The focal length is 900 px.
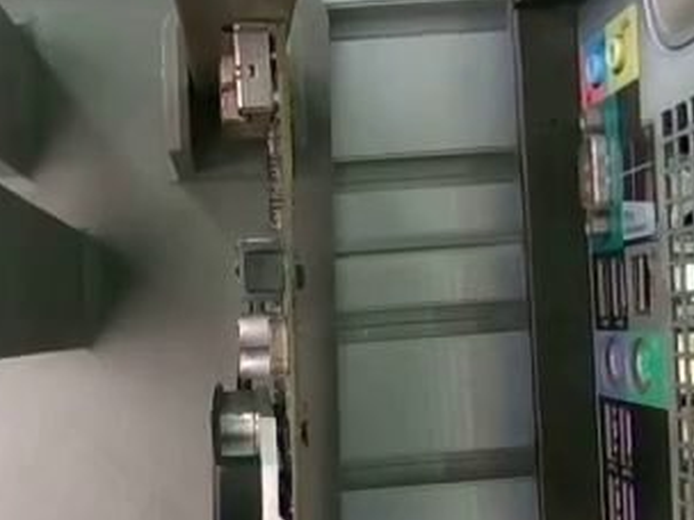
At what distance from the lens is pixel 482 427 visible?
24.4 cm

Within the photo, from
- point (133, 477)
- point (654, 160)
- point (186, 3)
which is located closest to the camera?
point (186, 3)

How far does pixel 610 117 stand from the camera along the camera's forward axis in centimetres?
21.7

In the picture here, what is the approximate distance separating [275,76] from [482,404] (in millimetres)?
121

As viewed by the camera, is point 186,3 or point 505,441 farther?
point 505,441

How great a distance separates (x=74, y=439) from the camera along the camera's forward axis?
8.96 inches

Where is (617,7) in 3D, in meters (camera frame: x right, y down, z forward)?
(0.059, -0.055, 0.212)

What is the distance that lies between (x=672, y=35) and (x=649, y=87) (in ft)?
0.042

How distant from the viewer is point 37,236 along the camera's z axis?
0.510ft

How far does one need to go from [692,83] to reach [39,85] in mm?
154

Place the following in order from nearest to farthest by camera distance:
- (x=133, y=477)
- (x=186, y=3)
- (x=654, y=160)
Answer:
1. (x=186, y=3)
2. (x=654, y=160)
3. (x=133, y=477)

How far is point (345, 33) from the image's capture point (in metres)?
0.247

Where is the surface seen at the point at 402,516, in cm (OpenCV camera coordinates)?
(1.5, 7.0, 24.1)

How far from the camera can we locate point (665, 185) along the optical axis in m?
0.192

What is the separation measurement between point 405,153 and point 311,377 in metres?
0.064

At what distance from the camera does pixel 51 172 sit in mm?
232

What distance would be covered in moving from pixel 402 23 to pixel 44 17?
9.3 centimetres

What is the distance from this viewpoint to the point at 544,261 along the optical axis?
0.751ft

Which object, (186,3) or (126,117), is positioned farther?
(126,117)

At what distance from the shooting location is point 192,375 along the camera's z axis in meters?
0.232

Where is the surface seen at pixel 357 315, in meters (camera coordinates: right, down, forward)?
(0.002, 0.015, 0.244)

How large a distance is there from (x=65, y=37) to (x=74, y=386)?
9.0 cm
